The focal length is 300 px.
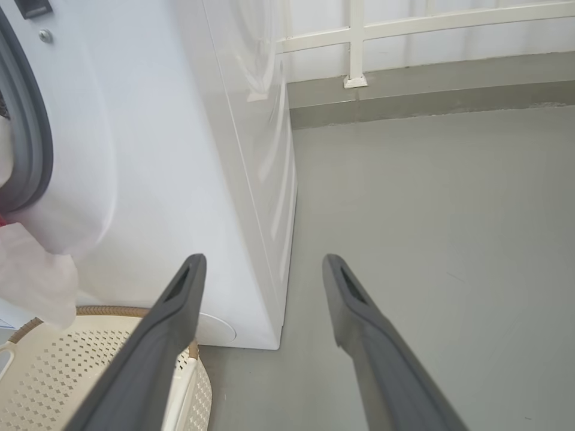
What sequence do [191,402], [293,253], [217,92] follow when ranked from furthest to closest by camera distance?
[293,253] → [191,402] → [217,92]

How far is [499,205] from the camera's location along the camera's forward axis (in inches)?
24.35

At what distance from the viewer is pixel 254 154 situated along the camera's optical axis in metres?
0.30

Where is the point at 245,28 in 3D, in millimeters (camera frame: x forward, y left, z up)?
(278, 40, 182)

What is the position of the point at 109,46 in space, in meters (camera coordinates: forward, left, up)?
(0.155, 0.102, 0.098)

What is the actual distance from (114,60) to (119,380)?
177mm

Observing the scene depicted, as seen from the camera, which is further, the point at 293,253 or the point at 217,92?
the point at 293,253

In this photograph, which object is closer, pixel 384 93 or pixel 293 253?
pixel 293 253

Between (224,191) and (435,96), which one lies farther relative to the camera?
(435,96)

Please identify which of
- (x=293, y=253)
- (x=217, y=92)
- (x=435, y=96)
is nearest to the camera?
(x=217, y=92)

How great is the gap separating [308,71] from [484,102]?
539 millimetres

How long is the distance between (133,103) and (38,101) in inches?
3.77

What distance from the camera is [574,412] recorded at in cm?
35.4

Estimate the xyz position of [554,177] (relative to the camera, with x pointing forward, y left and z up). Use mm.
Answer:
(656, -556, 80)

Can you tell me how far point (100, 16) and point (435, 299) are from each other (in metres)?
0.53

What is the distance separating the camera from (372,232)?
0.60 meters

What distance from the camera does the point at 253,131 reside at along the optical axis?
0.30 meters

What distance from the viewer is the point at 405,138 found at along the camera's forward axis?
0.84 meters

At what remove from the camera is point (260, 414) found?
0.39 metres

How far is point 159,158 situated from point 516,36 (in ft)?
4.20

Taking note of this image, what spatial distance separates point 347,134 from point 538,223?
1.631 ft

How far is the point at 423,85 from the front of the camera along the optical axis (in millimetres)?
934

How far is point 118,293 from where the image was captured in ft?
1.15
